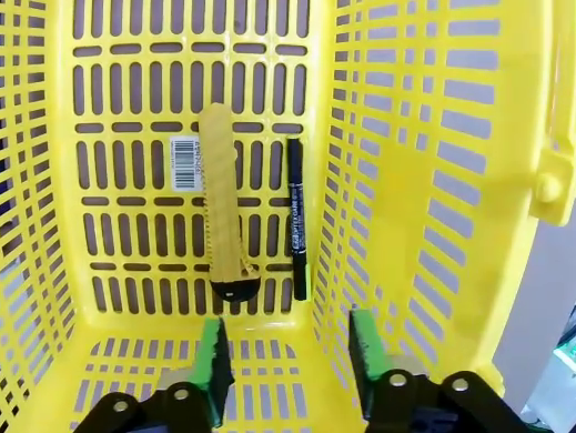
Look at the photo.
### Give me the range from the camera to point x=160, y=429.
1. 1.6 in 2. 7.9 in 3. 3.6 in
3. 3.6 in

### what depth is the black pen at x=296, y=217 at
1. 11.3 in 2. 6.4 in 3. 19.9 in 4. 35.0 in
1. 11.3 in

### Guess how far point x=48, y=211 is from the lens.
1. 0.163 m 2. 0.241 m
2. 0.241 m

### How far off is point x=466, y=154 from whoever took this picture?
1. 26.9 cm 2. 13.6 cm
2. 13.6 cm

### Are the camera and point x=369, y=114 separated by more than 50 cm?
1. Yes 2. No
2. No

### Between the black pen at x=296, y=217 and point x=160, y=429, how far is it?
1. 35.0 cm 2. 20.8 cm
2. 20.8 cm

